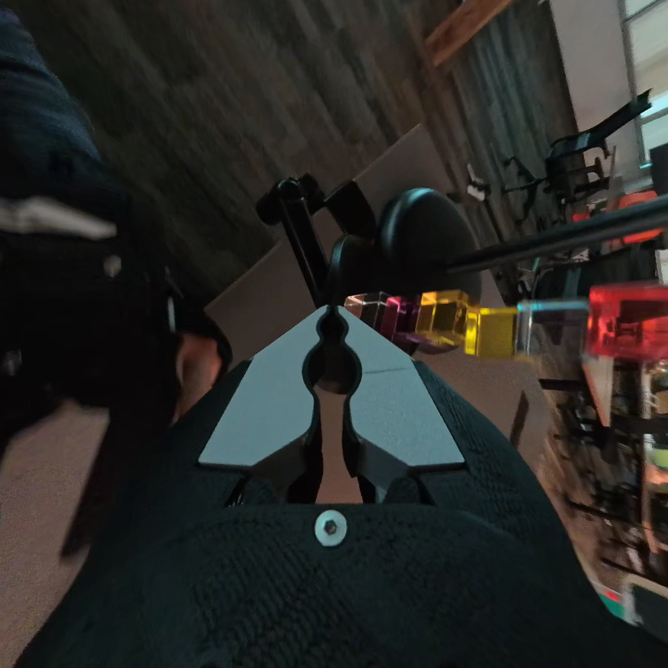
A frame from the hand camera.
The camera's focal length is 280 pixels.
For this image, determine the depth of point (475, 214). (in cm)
245.1 cm
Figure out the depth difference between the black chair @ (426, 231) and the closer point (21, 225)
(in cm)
28.6 cm
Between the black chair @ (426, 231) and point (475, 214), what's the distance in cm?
251.8 cm
